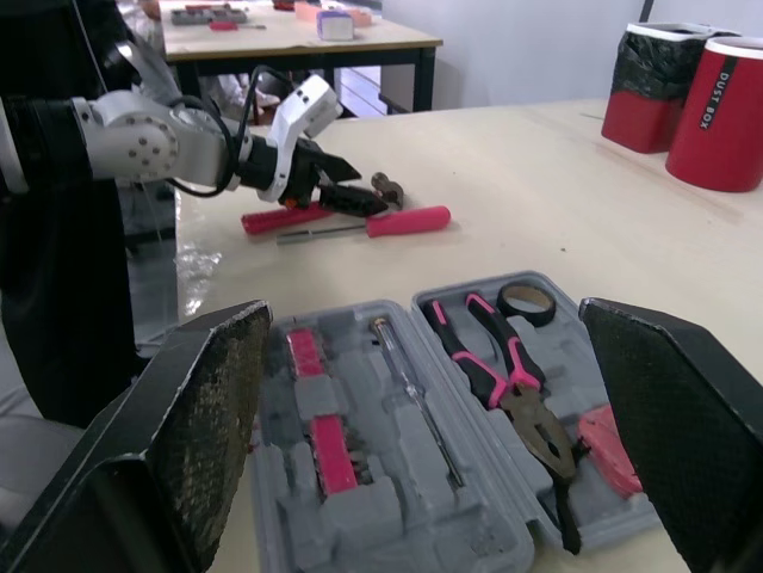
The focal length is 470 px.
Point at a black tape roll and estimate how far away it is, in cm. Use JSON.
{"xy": [541, 299], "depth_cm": 35.7}
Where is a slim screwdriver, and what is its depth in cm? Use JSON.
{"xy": [425, 220], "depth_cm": 45.9}
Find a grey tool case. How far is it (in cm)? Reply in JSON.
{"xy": [403, 522], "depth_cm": 22.1}
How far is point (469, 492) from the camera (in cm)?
23.3
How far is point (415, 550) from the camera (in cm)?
21.8
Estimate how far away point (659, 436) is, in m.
0.074
